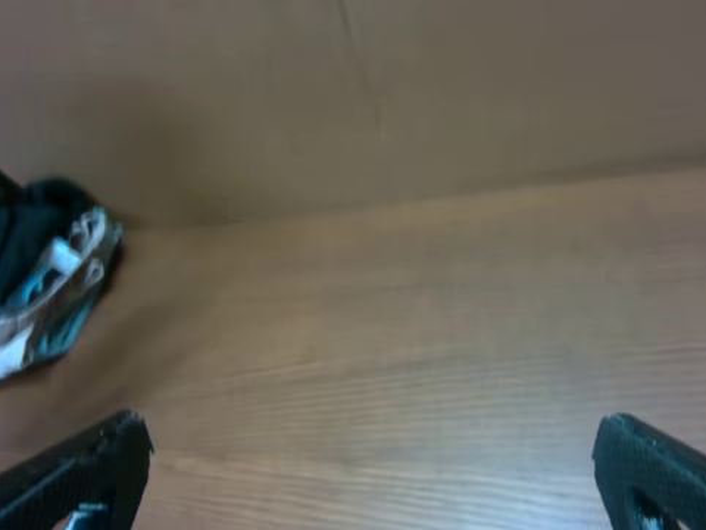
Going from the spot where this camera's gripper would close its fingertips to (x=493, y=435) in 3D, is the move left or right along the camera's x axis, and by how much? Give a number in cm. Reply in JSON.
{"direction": "right", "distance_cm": 12.2}

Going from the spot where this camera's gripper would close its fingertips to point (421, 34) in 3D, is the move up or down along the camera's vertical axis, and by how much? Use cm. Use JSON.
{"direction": "up", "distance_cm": 27.5}

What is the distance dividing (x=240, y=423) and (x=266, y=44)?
0.410 m

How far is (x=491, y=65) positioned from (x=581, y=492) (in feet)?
1.378

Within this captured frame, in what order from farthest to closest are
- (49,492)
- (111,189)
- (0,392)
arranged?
(111,189) → (0,392) → (49,492)

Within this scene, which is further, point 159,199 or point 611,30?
point 159,199

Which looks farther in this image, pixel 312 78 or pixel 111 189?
pixel 111 189

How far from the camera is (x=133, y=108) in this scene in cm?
61.8

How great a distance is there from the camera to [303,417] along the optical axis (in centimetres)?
49.0

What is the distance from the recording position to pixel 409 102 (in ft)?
1.824

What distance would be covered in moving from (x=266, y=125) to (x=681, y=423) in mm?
541

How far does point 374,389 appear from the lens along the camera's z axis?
0.486 metres

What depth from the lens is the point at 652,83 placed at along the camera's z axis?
1.630 feet

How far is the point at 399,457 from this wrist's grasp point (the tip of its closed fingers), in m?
0.368

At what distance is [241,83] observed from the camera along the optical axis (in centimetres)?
56.8

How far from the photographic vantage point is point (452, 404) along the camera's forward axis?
452 mm

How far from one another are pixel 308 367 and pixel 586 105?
0.430 m

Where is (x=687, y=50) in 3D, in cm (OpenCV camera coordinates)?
(34.1, -21.8, 46.7)

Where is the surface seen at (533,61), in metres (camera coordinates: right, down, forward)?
(0.193, -0.217, 0.498)

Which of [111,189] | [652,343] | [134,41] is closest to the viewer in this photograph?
[652,343]

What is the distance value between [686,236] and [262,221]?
556 millimetres

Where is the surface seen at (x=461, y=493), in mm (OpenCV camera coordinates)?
(91, 192, 396)

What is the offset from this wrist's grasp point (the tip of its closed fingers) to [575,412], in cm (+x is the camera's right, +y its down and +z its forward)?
(19.3, 9.6, 31.6)

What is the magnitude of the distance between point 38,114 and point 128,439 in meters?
0.714

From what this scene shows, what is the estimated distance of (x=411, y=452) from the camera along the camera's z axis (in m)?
0.432

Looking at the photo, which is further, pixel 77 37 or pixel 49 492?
pixel 77 37

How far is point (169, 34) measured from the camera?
53.3 cm
